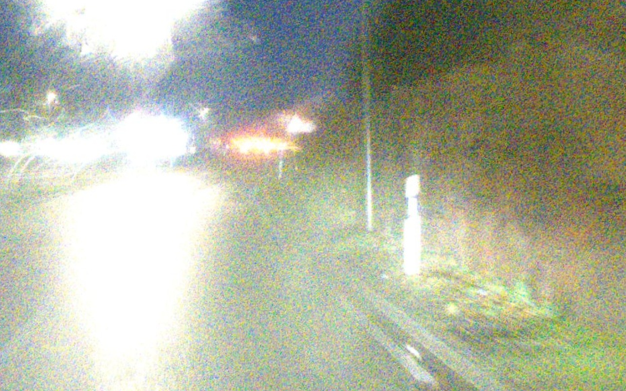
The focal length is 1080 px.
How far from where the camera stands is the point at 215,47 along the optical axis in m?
52.7

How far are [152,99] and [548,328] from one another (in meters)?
45.7

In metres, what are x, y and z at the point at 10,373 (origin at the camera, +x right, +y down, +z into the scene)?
(-2.06, 1.16, 7.29)

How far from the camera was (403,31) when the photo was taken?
34923 mm

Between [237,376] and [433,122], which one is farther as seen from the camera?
[433,122]

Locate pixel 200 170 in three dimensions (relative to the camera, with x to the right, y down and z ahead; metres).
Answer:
(-5.56, -1.16, 53.06)

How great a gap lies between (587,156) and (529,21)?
50.8 inches

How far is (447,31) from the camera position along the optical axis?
26.1m

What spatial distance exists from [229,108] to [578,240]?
148 ft

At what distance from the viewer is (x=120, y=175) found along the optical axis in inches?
2068

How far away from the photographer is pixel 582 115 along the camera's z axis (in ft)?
28.4

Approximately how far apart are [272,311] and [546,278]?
259 cm

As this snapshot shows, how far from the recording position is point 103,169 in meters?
52.4

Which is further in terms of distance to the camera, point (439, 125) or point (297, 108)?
point (297, 108)

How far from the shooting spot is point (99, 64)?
171 feet

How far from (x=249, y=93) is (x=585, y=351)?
46.5 m

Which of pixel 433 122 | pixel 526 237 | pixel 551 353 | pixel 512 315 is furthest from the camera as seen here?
pixel 433 122

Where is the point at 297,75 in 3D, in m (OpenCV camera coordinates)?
(-0.75, -5.61, 53.09)

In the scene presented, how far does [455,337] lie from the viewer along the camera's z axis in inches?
330

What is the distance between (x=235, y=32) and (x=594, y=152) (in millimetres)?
45633

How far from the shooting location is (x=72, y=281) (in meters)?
11.9

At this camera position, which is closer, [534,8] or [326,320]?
[534,8]

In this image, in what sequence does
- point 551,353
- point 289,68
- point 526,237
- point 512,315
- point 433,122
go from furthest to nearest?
point 289,68 > point 433,122 > point 526,237 > point 512,315 > point 551,353
